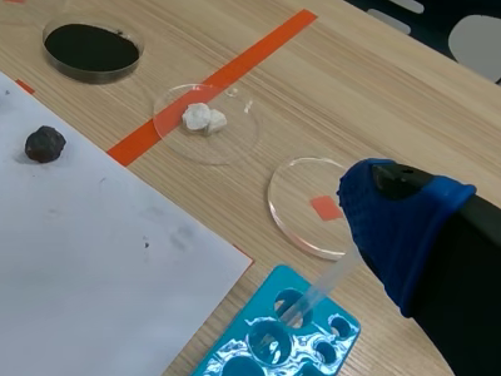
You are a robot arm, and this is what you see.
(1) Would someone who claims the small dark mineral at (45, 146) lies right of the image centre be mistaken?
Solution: yes
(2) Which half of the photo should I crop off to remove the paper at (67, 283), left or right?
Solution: left
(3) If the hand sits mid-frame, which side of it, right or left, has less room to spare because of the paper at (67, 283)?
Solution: left
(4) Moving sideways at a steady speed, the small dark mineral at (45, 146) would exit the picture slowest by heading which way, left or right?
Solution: right
